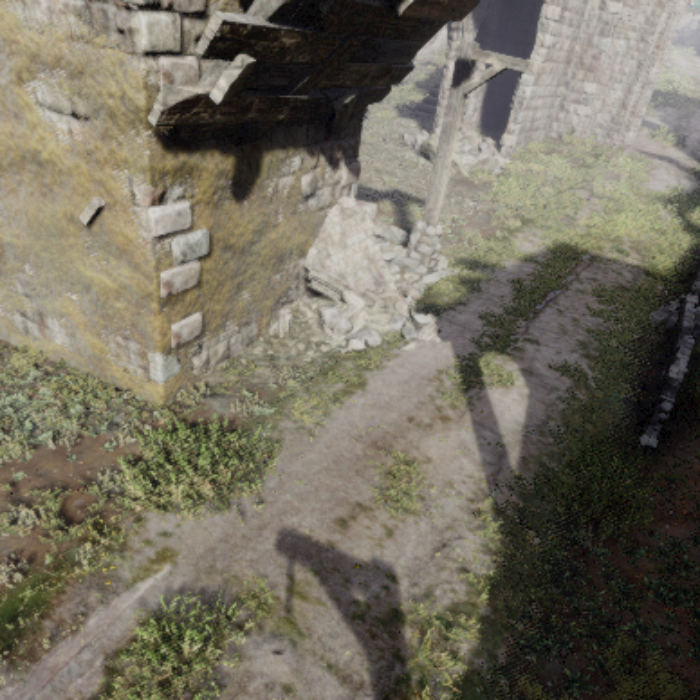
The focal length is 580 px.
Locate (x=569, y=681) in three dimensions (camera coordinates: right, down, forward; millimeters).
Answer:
(2359, 3564, 5730)

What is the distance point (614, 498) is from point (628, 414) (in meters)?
2.77

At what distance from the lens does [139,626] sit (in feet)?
19.0

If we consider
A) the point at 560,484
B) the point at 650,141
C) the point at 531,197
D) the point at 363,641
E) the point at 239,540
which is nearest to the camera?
the point at 363,641

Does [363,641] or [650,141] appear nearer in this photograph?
[363,641]

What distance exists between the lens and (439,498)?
782 cm

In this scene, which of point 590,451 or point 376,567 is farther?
point 590,451

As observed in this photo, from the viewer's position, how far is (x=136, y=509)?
7213 mm

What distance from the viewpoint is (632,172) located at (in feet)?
74.9

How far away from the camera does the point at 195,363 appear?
9566 mm

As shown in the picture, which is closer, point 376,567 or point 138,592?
point 138,592

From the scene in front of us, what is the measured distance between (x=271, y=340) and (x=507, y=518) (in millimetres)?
5647

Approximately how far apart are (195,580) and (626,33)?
27491 mm

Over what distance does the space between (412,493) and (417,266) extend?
23.4 ft

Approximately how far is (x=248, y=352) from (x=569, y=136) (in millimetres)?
21889

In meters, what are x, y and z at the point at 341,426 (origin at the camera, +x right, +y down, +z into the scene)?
(-0.12, 1.23, 8.95)

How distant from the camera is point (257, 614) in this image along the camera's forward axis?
606cm

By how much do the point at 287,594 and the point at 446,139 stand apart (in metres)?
10.0

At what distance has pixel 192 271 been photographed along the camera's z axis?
28.6 ft

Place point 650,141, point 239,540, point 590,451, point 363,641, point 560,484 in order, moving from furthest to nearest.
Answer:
point 650,141, point 590,451, point 560,484, point 239,540, point 363,641

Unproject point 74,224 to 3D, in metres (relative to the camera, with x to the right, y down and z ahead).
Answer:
(-3.78, -1.67, 8.43)

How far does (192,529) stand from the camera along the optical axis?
6.98 meters

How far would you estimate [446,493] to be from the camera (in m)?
7.93
